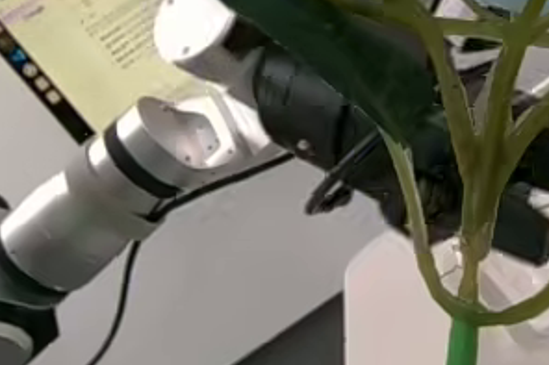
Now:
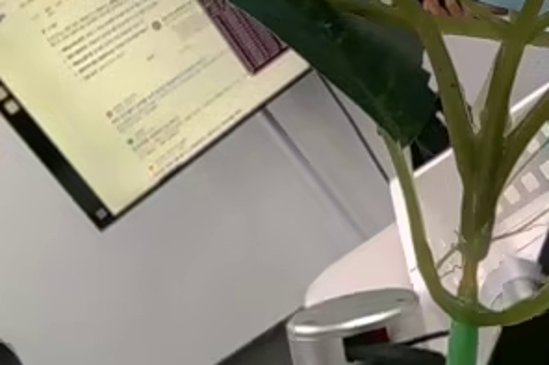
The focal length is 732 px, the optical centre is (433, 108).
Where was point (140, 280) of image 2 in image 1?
[178, 267]
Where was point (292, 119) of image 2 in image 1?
hidden
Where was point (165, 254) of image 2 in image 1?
[203, 241]
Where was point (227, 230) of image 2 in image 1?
[262, 217]
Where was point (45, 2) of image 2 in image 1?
out of view
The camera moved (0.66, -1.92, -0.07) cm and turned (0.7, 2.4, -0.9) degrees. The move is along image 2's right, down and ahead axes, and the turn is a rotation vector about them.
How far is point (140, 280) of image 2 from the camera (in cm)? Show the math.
In image 1: (178, 267)
Lens distortion: small
With the camera's turn undone = (178, 267) rotated by (-0.7, -2.4, 0.9) degrees = (140, 275)
Shift in y = 275 - 280 = -5 px, too small to triangulate
Estimated depth ≈ 246.2 cm
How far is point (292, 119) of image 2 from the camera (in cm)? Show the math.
In image 1: hidden, so can't triangulate
Estimated depth ≈ 234.4 cm
